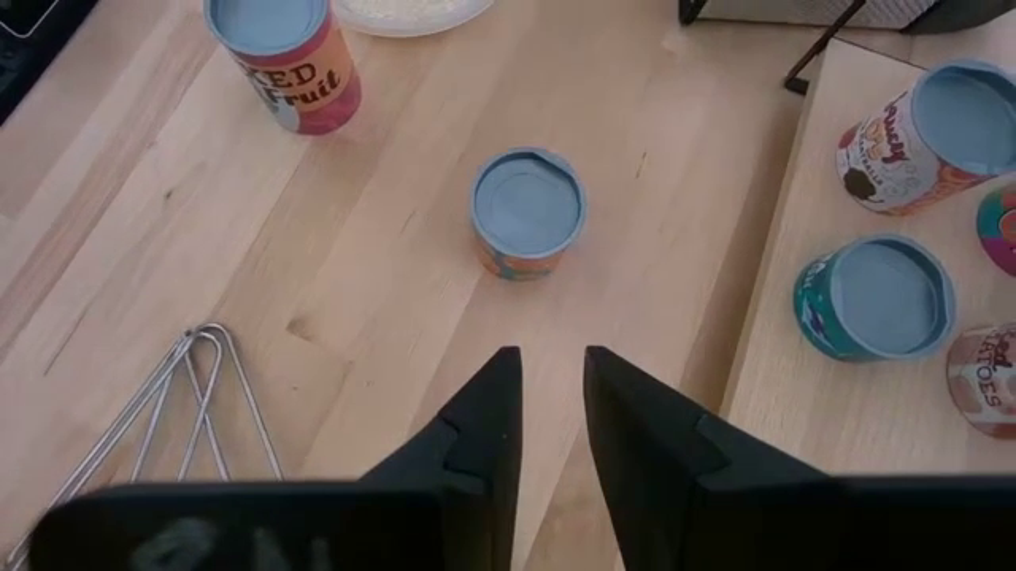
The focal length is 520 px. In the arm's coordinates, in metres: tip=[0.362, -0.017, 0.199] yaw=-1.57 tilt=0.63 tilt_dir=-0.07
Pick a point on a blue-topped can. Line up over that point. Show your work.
Blue-topped can: pixel (527, 208)
Going straight down, the gripper lands at: (504, 406)
Error right in the picture ≈ 0.010 m
Error up in the picture ≈ 0.105 m
Picture right, in the arm's axes = (cos(yaw), sin(yaw)) = (cos(-1.57), sin(-1.57)) = (0.001, -1.000)
Picture up, in the arm's axes = (-sin(yaw), cos(yaw)) = (1.000, 0.001)
Move = error right × picture right + error up × picture up = 0.010 × (0.001, -1.000) + 0.105 × (1.000, 0.001) = (0.105, -0.010) m
Goal = tip + move = (0.362, -0.017) + (0.105, -0.010) = (0.467, -0.027) m
Length of the move = √(0.105² + (-0.010)²) = 0.105 m
Lined up before moving (within 0.02 m)? 0.105 ≥ 0.02, so no
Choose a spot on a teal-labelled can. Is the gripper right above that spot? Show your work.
Teal-labelled can: pixel (873, 292)
Going straight down, the gripper lands at: (504, 406)
Error right in the picture ≈ 0.186 m
Error up in the picture ≈ 0.055 m
Picture right, in the arm's axes = (cos(yaw), sin(yaw)) = (cos(-1.57), sin(-1.57)) = (0.001, -1.000)
Picture up, in the arm's axes = (-sin(yaw), cos(yaw)) = (1.000, 0.001)
Move = error right × picture right + error up × picture up = 0.186 × (0.001, -1.000) + 0.055 × (1.000, 0.001) = (0.055, -0.186) m
Goal = tip + move = (0.362, -0.017) + (0.055, -0.186) = (0.417, -0.203) m
Length of the move = √(0.055² + (-0.186)²) = 0.194 m
Lined up (within 0.02 m)? 0.194 ≥ 0.02, so no
